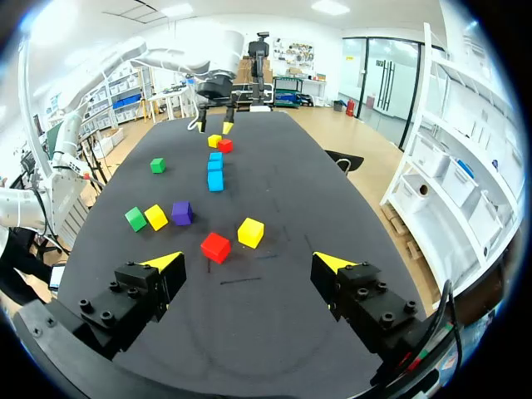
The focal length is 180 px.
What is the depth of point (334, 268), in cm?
7.8
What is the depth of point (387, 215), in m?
1.248
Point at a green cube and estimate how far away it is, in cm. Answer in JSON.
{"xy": [135, 218], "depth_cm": 26.7}
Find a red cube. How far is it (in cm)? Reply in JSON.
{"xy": [214, 247], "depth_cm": 23.4}
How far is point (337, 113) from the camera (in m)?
3.803
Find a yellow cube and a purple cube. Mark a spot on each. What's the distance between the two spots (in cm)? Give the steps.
Yellow cube: at (252, 229), depth: about 25.9 cm
Purple cube: at (181, 211), depth: about 28.2 cm
Offset in the image plane: about 12.3 cm
Depth offset = 28.2 - 25.9 = 2.3 cm
Total distance = sqrt(offset in the image plane^2 + depth offset^2) = sqrt(12.3^2 + 2.3^2) = 12.5 cm
